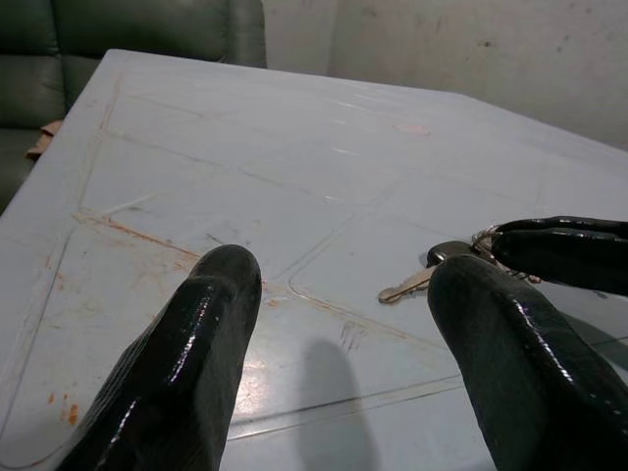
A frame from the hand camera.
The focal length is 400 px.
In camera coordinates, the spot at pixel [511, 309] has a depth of 0.07m.
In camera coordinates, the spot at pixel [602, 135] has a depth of 0.84m.
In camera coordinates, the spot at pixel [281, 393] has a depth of 0.14m.
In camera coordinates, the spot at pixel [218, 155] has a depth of 0.34m.
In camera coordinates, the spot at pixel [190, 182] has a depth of 0.28m.
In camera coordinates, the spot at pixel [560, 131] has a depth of 0.76m.
